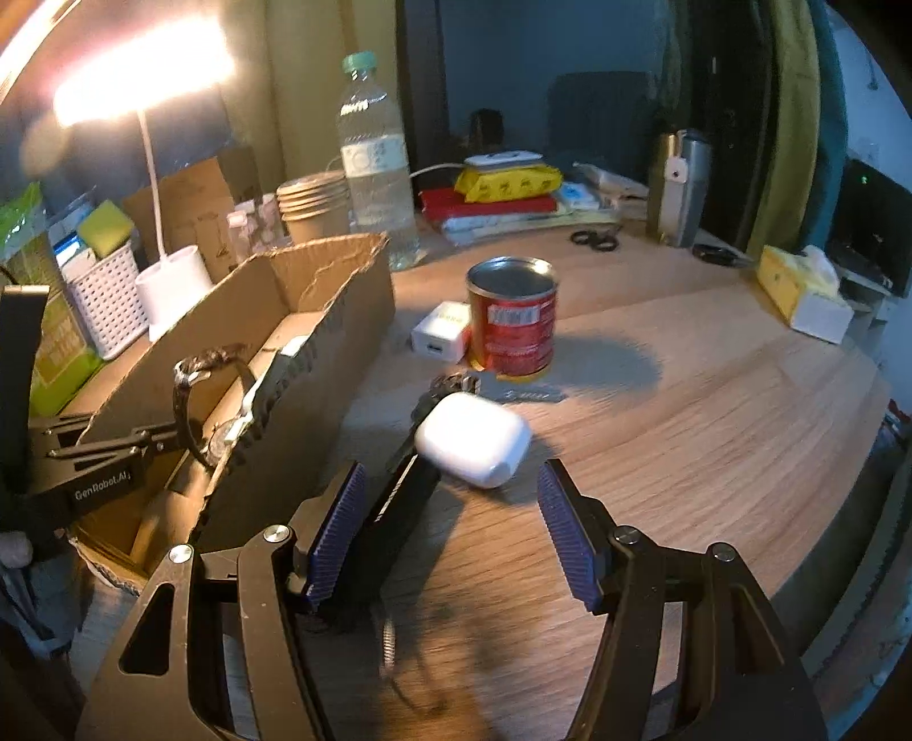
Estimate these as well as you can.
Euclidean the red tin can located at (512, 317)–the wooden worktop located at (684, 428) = 0.125 meters
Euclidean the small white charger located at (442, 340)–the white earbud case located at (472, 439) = 0.086 meters
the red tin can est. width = 0.050 meters
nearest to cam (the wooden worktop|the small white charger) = The wooden worktop
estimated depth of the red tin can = 0.187 meters
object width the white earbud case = 0.052 meters
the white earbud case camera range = 0.162 meters
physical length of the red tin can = 0.076 meters
